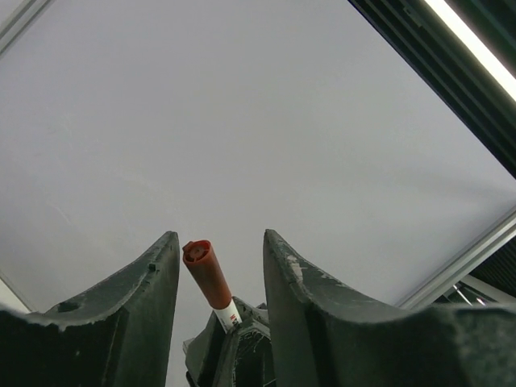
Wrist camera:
Operator: How wide is the reddish-brown cap at 201,262, for grasping purposes?
Robot: 1.1 centimeters.
